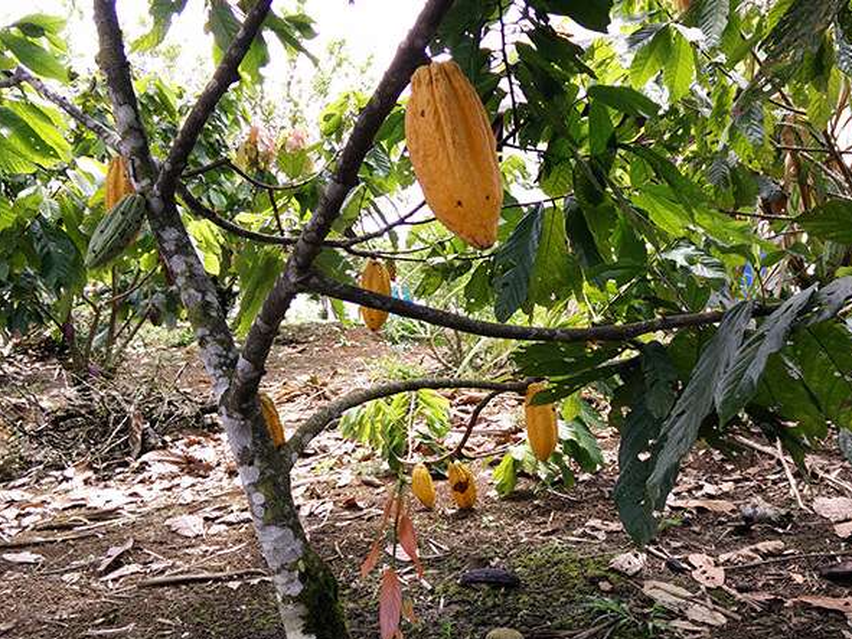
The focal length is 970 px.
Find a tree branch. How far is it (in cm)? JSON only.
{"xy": [382, 393], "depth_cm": 174.8}
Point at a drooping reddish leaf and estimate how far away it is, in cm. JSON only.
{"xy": [389, 607], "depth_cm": 155.2}
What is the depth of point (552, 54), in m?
1.475
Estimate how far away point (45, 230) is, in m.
2.565
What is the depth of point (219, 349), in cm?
166.4
